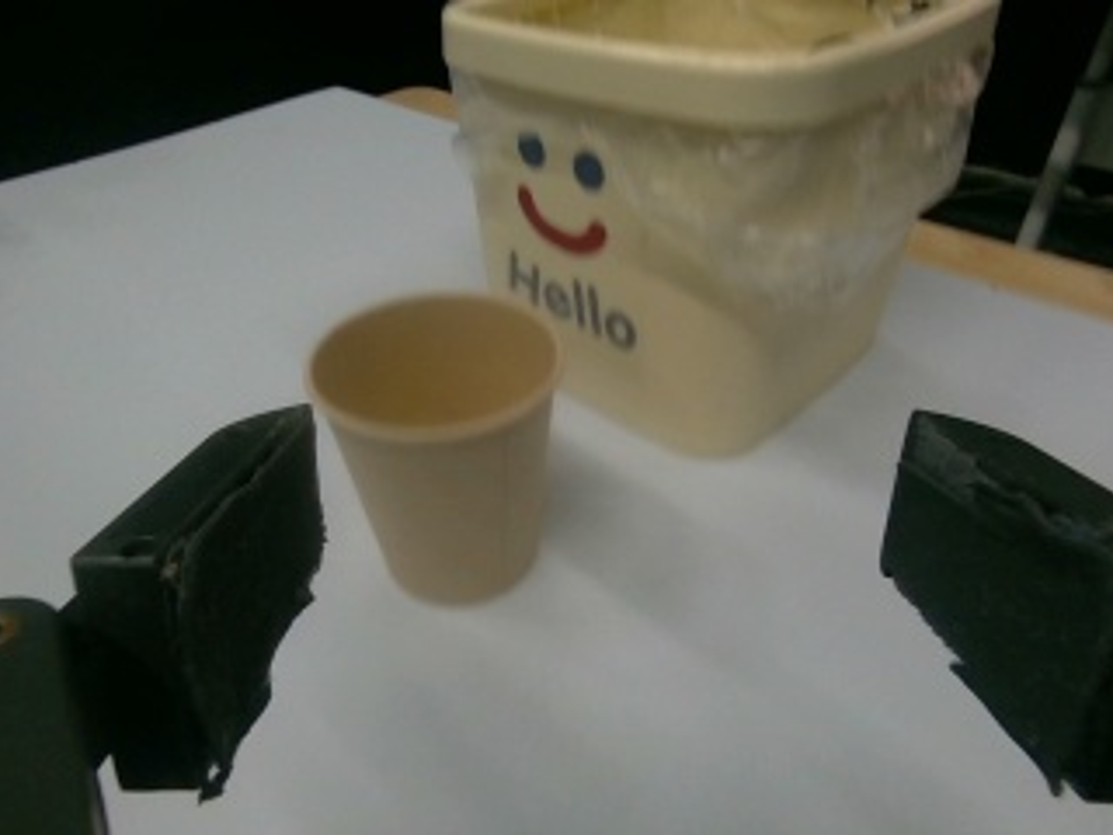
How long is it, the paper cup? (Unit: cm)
9.5 centimetres.
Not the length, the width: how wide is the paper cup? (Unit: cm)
6.1 centimetres.
